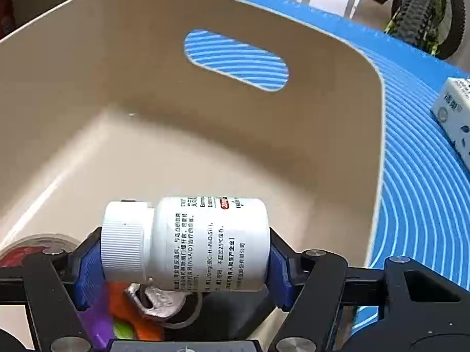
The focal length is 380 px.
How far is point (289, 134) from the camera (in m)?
0.277
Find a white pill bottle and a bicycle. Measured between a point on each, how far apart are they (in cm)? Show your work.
White pill bottle: at (206, 242), depth ≈ 11.2 cm
Bicycle: at (428, 18), depth ≈ 53.1 cm
Difference across the image ≈ 47.4 cm
Depth difference = 53.1 - 11.2 = 41.9 cm
Total distance = √(difference across the image² + depth difference²) = √(47.4² + 41.9²) = 63.3 cm
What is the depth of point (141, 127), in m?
0.315
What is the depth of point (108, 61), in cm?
28.6
